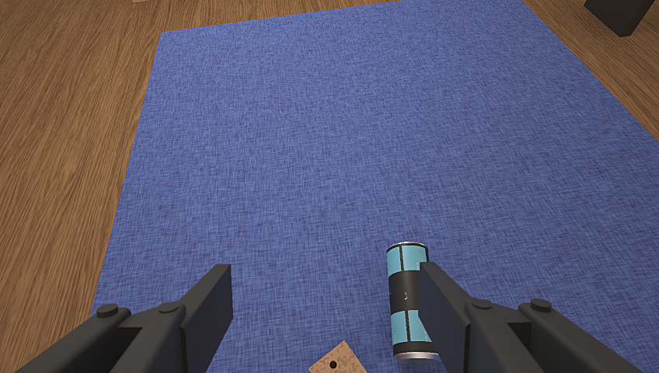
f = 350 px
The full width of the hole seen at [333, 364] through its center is 0.8 centimeters.
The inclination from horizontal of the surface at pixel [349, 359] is 0°.
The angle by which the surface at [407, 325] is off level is 27°.
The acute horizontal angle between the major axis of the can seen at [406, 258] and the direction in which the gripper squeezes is 87°.
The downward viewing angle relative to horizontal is 54°.
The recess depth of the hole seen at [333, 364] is 1.3 centimeters.
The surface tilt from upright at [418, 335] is 87°.
